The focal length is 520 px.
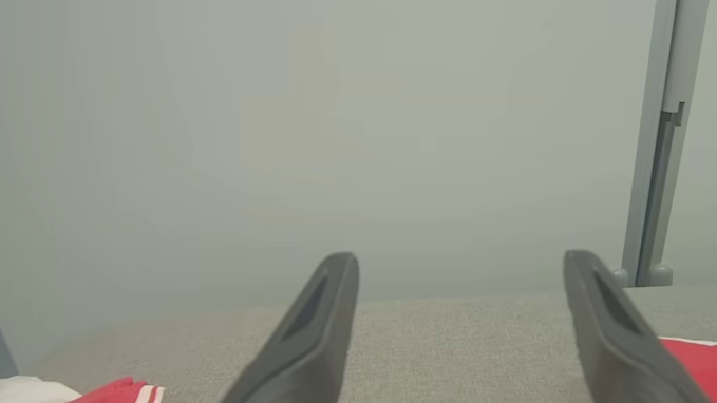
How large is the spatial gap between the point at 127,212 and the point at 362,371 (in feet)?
1.686

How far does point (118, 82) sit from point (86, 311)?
0.349 metres

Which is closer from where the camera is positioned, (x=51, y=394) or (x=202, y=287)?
(x=51, y=394)

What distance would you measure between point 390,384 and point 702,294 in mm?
324

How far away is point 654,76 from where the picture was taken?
0.665 meters

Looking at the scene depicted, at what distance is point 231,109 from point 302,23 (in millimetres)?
145

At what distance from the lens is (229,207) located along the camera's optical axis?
2.534ft

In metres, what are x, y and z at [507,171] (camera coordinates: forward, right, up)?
(0.725, 0.213, 0.044)

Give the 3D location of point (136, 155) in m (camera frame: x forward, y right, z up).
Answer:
(0.756, -0.286, 0.059)

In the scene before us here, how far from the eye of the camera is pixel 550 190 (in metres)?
0.730

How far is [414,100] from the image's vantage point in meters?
0.704

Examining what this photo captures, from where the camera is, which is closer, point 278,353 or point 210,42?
point 278,353

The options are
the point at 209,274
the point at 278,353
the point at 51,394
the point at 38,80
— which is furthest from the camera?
the point at 209,274

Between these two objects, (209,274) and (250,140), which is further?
(209,274)

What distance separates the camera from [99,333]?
1.776ft

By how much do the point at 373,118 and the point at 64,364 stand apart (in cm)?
43.3

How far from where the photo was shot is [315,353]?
0.081m

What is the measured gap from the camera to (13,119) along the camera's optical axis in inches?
29.50

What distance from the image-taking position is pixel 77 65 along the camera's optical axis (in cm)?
72.1

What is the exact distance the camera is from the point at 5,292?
841 millimetres

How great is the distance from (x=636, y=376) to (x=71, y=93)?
2.590ft

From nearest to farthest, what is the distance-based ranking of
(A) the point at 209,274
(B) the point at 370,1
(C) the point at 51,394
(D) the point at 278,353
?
1. (D) the point at 278,353
2. (C) the point at 51,394
3. (B) the point at 370,1
4. (A) the point at 209,274

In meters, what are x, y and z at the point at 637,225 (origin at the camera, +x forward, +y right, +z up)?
(0.740, 0.431, -0.035)
